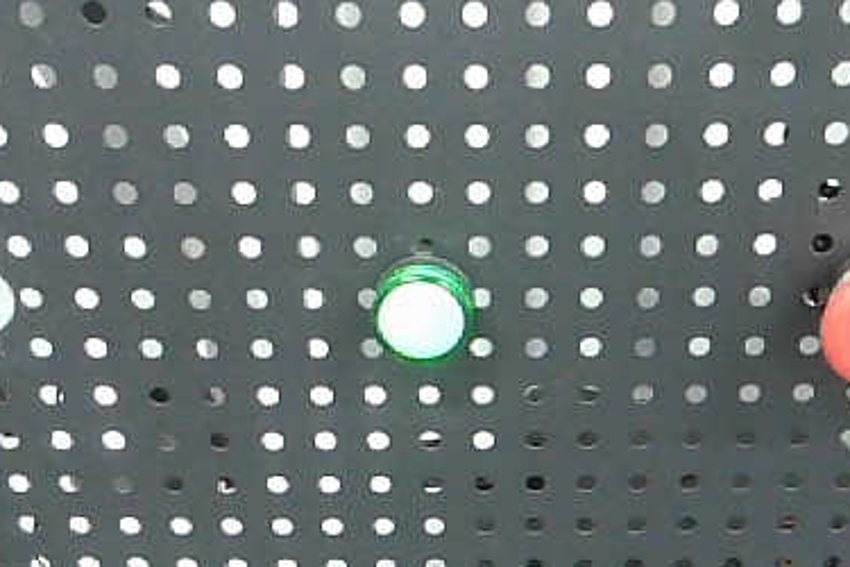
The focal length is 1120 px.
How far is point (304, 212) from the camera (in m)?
0.304
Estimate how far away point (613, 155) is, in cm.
29.7
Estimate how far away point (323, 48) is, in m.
0.283
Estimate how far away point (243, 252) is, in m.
0.308
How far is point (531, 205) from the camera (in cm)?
30.3
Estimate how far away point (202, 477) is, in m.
0.342
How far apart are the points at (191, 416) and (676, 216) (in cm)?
15.3
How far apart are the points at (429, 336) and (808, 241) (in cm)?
10.7
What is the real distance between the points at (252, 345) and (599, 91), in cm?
12.2
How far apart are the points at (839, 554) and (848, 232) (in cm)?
11.1
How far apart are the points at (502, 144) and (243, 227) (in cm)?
7.4
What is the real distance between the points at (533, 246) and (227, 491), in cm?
12.4
